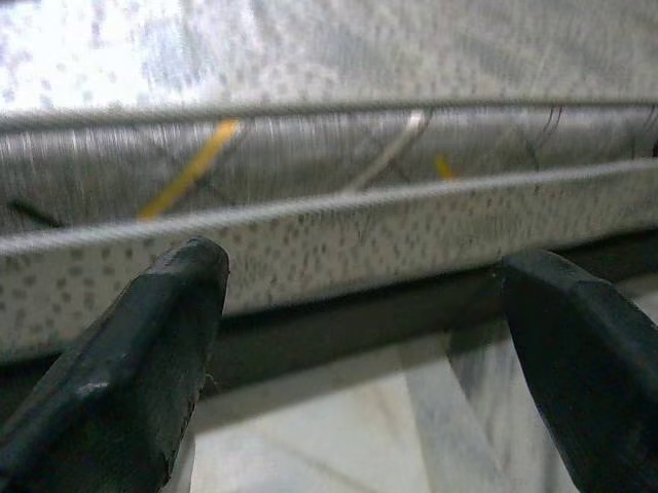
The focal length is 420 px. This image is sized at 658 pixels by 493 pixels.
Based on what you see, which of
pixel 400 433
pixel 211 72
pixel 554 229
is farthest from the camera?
pixel 400 433

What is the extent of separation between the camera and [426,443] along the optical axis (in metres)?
0.609

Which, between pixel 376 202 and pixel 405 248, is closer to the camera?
pixel 376 202

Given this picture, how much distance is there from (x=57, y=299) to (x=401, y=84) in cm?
31.8

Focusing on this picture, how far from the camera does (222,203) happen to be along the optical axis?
0.298 m

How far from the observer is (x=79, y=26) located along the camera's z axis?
31.5 centimetres

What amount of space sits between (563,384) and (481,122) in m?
0.326

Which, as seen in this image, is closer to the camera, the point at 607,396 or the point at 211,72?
the point at 607,396

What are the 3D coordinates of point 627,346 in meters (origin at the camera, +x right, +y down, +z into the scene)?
(0.044, 0.015, 0.061)

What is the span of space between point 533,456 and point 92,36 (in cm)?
76.0

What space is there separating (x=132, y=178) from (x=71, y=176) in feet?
0.108

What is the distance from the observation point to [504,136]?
37.5 cm

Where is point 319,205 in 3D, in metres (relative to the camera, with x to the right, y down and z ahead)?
(-0.008, -0.028, 0.327)

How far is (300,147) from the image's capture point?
301 millimetres

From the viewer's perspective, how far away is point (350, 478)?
21.82 inches

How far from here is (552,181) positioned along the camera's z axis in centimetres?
42.7

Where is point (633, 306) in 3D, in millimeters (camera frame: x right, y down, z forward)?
(50, 11, 69)

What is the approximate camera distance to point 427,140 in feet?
1.122

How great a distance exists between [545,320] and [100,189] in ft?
0.857

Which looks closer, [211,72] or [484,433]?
[211,72]

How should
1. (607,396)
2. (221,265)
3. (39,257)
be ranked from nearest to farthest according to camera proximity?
(607,396)
(221,265)
(39,257)

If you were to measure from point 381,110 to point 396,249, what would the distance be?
0.489 feet

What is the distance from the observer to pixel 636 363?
5.9cm
